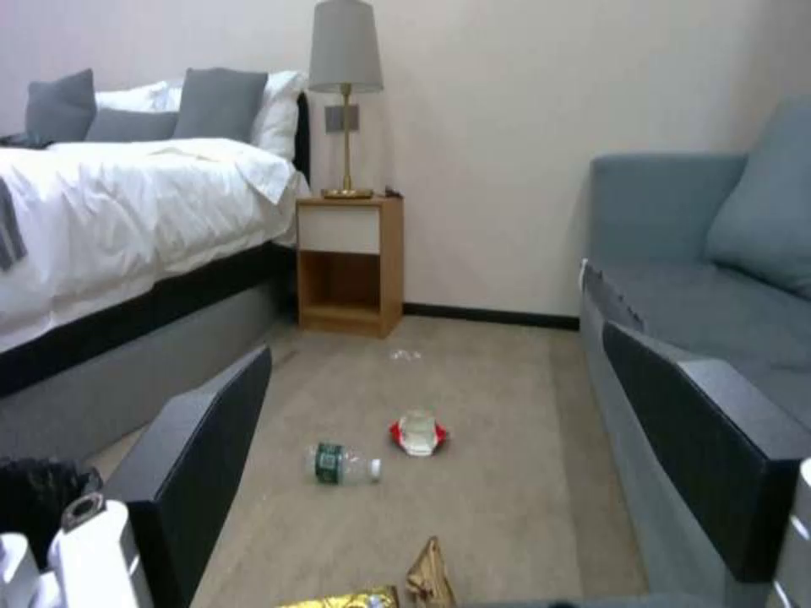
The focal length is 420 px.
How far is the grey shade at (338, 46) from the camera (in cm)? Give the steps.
Actual span ≈ 25.9 cm
Edges: (312, 46), (377, 46)
Span in pixels = 377 − 312 = 65 px
Depth = focal length × actual span / span in pixels = 420 × 25.9 / 65 = 167.4 cm
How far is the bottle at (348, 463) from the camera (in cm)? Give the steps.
Actual span ≈ 17.1 cm
Edges: (306, 463), (380, 463)
Span in pixels = 380 − 306 = 74 px
Depth = focal length × actual span / span in pixels = 420 × 17.1 / 74 = 97.1 cm
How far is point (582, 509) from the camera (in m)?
0.886
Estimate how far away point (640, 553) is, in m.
0.747
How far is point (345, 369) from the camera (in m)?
1.498
